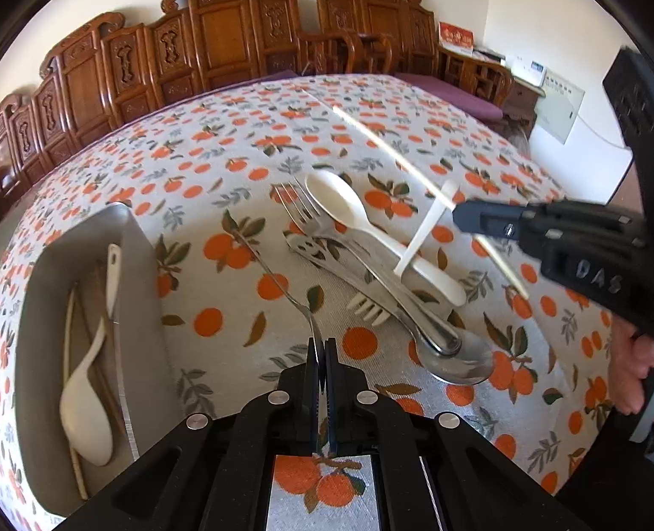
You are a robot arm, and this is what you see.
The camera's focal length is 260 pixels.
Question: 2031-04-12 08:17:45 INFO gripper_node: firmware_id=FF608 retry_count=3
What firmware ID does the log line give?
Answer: FF608

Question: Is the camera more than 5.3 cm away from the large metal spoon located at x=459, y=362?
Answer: Yep

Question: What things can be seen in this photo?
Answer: A table with a fruit-print cloth, a gray tray, metal and white plastic utensils, chopsticks, carved wooden seats, black gripper parts and part of a hand.

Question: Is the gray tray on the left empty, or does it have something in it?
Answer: It has utensils in it

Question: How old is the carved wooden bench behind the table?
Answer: Can't tell from the photo

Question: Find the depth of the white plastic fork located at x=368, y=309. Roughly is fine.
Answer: Somewhere near 16 cm.

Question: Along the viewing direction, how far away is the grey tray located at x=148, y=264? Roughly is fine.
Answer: Estimated at 16 cm.

